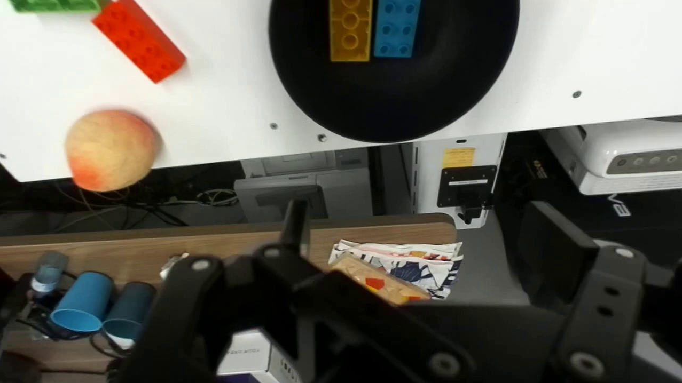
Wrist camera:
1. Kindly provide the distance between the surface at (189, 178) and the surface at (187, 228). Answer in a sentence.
Measured in 3D, the distance from the surface at (189, 178) to the surface at (187, 228) is 37.0 inches.
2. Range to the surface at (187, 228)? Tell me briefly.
The depth of the surface at (187, 228) is 26.4 inches.
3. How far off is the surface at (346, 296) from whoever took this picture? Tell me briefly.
The depth at the surface at (346, 296) is 3.5 inches.
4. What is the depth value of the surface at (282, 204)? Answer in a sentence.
Seen from the camera, the surface at (282, 204) lies at a depth of 50.6 inches.
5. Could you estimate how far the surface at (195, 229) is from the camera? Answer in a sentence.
From where the picture was taken, the surface at (195, 229) is about 26.3 inches away.
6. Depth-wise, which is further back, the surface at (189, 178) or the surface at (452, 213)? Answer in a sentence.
When the surface at (189, 178) and the surface at (452, 213) are compared by camera distance, the farther is the surface at (189, 178).
